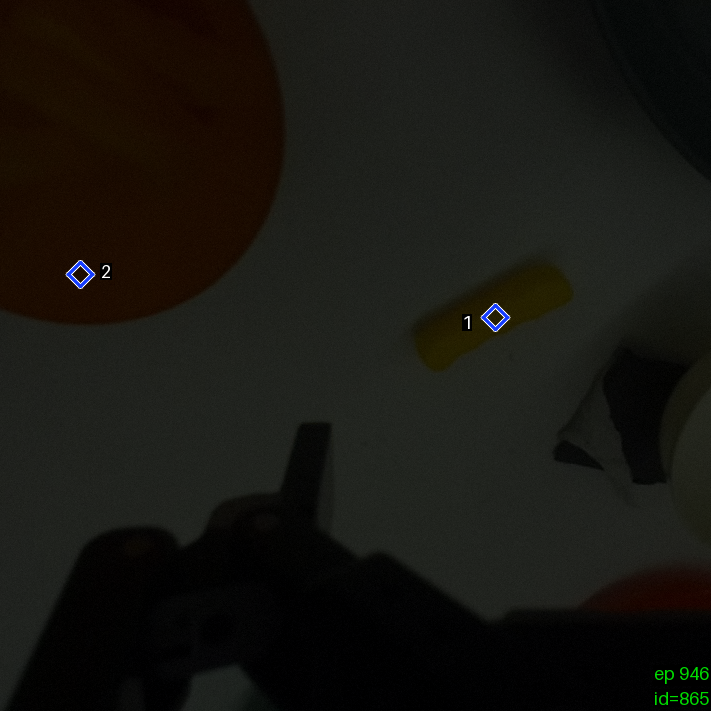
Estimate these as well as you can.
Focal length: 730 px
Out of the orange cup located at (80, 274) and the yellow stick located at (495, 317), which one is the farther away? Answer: the yellow stick
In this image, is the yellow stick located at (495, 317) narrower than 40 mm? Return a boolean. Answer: true
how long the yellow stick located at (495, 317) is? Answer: 53 mm
